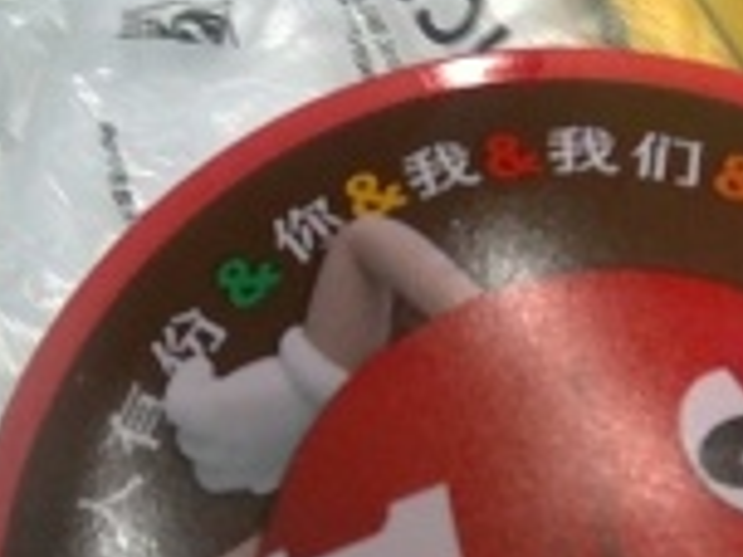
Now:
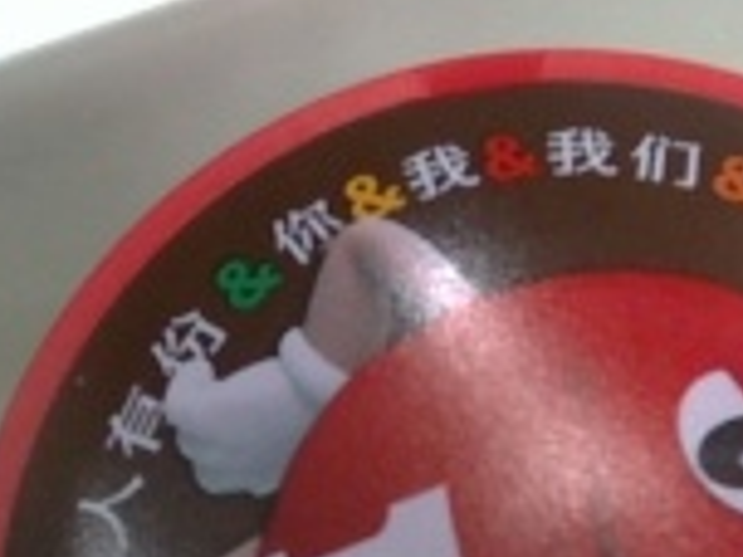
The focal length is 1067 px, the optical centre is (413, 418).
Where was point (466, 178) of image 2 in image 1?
moved
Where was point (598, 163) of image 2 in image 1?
moved
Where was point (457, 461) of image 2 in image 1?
moved
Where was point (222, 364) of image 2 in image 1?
moved
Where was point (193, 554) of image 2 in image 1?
moved
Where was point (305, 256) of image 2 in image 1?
moved
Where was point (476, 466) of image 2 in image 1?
moved
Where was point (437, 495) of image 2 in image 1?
moved
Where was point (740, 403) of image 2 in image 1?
moved
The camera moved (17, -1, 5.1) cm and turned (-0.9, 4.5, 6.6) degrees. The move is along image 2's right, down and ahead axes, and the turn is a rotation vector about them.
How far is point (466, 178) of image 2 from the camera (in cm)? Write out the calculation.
Same point in image 1: it moved, so can't triangulate
Depth ≈ 5.3 cm
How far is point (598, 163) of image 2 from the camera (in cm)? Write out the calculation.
Same point in image 1: it moved, so can't triangulate
Depth ≈ 5.3 cm
